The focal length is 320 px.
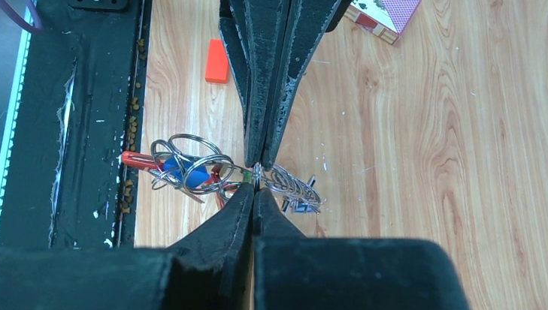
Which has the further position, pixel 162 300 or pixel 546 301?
pixel 546 301

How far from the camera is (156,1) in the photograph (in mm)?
397

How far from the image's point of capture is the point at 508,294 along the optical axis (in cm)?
37.1

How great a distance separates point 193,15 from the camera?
1.308 ft

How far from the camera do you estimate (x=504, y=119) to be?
0.413 m

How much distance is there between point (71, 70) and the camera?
0.367m

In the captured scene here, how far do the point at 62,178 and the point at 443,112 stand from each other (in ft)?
1.491

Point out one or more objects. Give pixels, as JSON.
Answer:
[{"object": "blue-tagged key", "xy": [178, 168]}, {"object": "coiled grey chain", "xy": [295, 188]}, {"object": "red strap", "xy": [137, 158]}]

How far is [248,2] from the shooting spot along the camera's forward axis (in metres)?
0.106

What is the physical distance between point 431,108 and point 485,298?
0.751 feet

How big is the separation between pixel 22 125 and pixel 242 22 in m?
0.341

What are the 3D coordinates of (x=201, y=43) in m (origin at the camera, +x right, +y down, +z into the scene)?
(-0.089, -0.136, 0.392)

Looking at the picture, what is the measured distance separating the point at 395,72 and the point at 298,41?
337mm

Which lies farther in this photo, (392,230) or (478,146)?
(478,146)

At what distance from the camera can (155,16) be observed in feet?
1.292

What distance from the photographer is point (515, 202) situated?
39.3cm

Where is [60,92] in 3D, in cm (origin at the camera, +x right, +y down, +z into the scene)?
(-24.4, -7.1, 36.1)

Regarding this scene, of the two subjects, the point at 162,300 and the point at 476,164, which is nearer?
the point at 162,300
